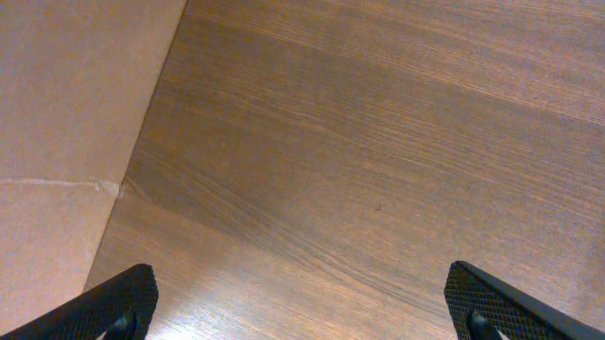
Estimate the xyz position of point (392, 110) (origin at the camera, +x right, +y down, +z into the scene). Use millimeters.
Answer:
(111, -75, 386)

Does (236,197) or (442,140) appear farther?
(236,197)

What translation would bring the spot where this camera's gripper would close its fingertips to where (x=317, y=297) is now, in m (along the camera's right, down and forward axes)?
(0.017, 0.125, 0.289)

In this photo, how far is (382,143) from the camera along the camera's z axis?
1.263 ft

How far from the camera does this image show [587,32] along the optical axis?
352 millimetres

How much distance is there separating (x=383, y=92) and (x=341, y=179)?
0.406 ft

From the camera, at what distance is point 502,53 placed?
367 millimetres

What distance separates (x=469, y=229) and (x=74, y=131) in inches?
18.96

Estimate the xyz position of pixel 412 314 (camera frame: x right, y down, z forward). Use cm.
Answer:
(12.9, 17.0, 36.2)

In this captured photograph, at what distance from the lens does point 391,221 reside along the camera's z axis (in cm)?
37.5

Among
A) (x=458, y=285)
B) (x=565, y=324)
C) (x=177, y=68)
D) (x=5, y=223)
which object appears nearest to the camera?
(x=565, y=324)

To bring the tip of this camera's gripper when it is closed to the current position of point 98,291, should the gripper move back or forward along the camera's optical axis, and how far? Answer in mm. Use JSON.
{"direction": "back", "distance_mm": 22}

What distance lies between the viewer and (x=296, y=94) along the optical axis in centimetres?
41.2

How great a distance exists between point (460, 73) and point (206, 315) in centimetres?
45.3

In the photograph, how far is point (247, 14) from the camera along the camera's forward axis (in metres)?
0.436

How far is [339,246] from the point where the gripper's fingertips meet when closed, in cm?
29.9

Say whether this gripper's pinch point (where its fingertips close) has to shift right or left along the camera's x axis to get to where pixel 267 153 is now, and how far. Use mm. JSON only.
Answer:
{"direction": "left", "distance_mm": 47}

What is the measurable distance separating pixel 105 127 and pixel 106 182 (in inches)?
3.17

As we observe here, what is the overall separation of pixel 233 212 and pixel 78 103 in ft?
0.733

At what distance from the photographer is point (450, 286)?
9.4cm

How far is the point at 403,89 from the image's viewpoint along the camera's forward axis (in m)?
0.386

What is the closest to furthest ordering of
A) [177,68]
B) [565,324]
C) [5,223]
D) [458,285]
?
[565,324] < [458,285] < [5,223] < [177,68]

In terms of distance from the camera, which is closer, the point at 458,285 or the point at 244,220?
the point at 458,285

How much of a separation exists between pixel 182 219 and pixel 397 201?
290 millimetres

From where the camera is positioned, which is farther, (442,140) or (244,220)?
(244,220)

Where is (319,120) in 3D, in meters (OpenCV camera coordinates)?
(0.019, -0.066, 0.403)

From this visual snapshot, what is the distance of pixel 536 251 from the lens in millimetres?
343
